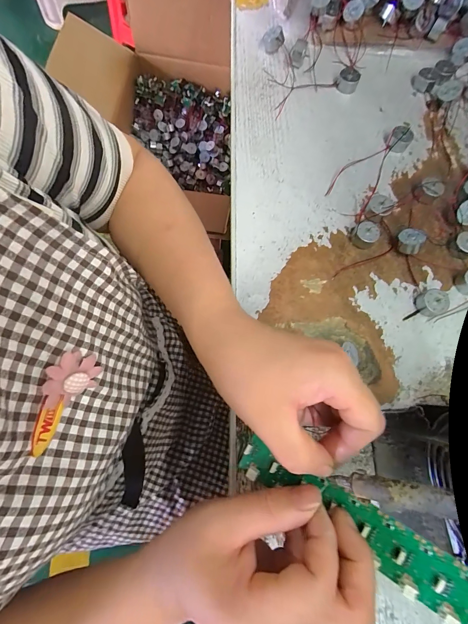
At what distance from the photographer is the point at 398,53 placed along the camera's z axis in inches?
14.14

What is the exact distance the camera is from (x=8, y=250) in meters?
0.15

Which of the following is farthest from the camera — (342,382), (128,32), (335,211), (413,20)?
(128,32)

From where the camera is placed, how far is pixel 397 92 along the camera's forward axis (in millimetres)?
342

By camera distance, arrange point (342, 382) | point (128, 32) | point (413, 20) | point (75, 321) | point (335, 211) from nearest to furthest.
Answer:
point (342, 382), point (75, 321), point (335, 211), point (413, 20), point (128, 32)

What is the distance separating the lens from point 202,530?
165 mm

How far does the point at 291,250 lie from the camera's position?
29.1cm

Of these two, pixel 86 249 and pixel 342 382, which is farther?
pixel 86 249

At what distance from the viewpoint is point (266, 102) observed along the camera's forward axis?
0.34 metres

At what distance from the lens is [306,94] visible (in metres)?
0.34

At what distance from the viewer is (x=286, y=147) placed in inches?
12.75

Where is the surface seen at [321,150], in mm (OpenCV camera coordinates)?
(95, -177, 321)

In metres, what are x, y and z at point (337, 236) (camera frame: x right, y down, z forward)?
(0.104, -0.077, 0.296)

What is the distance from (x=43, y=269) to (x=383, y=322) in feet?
0.89

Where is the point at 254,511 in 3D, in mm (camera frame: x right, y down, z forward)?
(11, 111, 163)

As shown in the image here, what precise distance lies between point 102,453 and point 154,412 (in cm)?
14.2

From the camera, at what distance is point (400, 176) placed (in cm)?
31.7

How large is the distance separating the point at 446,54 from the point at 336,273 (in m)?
0.32

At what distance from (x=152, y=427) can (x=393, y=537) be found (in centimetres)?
26.6

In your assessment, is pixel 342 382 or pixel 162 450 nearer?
pixel 342 382

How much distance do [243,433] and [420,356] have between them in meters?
0.17

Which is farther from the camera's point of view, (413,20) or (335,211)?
(413,20)

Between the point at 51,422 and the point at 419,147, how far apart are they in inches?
16.87
